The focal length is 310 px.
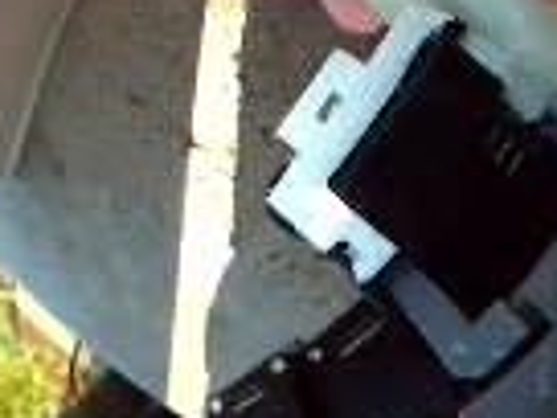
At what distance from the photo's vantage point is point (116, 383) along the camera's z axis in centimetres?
34.3

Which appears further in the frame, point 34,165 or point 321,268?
point 34,165

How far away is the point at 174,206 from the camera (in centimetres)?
15.6

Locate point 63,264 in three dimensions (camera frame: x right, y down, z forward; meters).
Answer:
(-0.171, 0.054, 0.220)

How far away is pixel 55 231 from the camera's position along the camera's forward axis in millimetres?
203

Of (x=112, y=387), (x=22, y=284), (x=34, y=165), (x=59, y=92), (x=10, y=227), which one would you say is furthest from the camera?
(x=112, y=387)

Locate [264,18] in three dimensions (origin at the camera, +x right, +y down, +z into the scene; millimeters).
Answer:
(-2, -72, 105)

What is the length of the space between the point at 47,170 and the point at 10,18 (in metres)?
0.114

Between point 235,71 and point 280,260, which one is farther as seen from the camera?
point 280,260

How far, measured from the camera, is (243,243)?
6.05 inches

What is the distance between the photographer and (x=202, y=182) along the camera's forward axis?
0.144 m

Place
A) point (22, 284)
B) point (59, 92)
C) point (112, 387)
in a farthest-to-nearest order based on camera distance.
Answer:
1. point (112, 387)
2. point (22, 284)
3. point (59, 92)

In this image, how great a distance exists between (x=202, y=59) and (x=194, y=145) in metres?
0.040

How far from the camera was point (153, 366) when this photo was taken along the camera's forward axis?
243 mm

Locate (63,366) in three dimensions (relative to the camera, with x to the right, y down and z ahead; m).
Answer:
(-1.284, 1.112, 1.648)

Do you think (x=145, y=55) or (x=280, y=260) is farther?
(x=280, y=260)

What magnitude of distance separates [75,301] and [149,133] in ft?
0.643

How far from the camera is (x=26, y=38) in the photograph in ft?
0.348

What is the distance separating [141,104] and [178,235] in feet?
0.238

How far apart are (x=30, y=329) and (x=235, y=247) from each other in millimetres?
2274

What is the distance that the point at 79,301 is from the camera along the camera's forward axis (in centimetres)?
23.7

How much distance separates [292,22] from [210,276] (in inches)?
5.20

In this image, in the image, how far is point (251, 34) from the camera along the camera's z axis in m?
0.109
